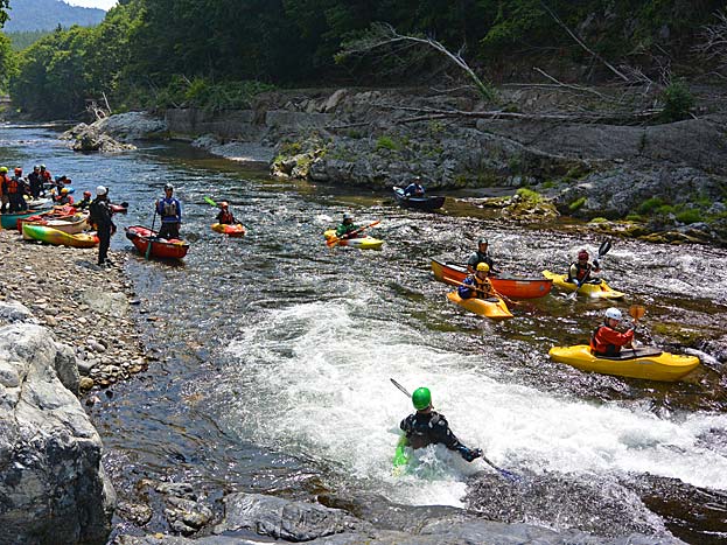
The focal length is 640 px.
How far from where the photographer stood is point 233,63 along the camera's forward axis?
180ft

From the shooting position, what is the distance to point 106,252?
14825mm

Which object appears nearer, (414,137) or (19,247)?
(19,247)

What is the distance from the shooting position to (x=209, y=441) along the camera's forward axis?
25.4ft

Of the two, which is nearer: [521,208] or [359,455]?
[359,455]

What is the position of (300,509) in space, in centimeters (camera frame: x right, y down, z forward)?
(-61, 229, 619)

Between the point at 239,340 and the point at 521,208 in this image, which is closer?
the point at 239,340

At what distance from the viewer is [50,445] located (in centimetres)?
485

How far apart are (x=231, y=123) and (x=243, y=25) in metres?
9.62

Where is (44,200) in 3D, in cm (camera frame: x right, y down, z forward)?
(-1029, -234, 2051)

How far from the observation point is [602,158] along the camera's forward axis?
24.4 metres

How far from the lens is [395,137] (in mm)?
29705

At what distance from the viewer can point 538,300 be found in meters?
13.5

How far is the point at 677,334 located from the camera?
37.7 feet

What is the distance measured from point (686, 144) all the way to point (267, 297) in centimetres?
1716

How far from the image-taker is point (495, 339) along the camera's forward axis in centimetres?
1141

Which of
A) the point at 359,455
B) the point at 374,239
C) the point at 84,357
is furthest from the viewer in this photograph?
the point at 374,239

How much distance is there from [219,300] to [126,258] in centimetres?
408

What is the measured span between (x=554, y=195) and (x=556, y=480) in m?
17.4

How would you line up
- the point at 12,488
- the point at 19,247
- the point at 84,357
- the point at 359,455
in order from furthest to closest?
the point at 19,247, the point at 84,357, the point at 359,455, the point at 12,488

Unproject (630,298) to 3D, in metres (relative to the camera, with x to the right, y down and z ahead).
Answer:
(5.67, 0.54, 13.71)

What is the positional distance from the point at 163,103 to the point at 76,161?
68.5 feet

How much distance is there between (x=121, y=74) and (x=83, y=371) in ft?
214
